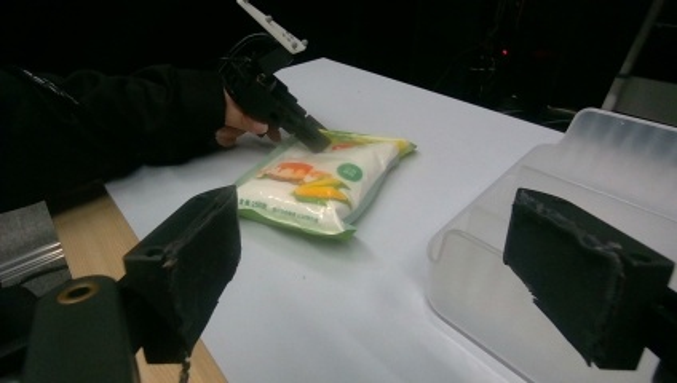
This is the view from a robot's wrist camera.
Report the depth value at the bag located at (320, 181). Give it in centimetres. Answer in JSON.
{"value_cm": 32.0}

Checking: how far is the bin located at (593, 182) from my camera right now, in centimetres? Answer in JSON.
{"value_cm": 32.8}

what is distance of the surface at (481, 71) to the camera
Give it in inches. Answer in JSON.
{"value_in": 73.7}

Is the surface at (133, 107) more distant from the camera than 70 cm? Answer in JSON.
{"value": false}

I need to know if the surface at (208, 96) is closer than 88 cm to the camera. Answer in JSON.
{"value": true}

